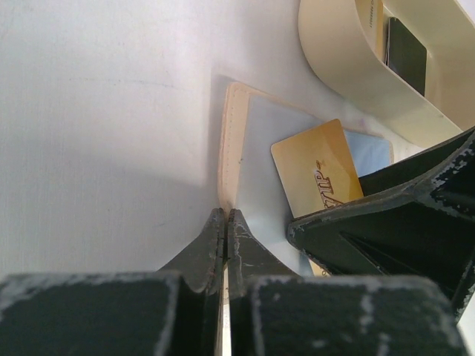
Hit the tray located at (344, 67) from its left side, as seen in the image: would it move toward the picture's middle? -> No.
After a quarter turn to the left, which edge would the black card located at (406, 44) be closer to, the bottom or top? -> Top.
